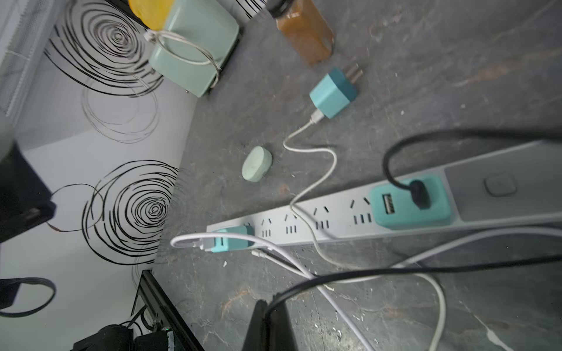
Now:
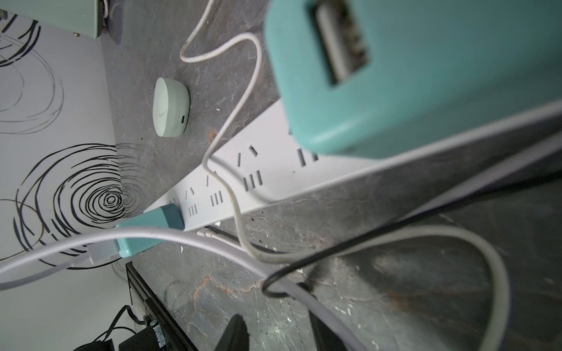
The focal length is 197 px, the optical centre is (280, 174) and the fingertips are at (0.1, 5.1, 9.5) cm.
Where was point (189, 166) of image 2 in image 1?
[257, 204]
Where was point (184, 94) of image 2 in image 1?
[270, 159]
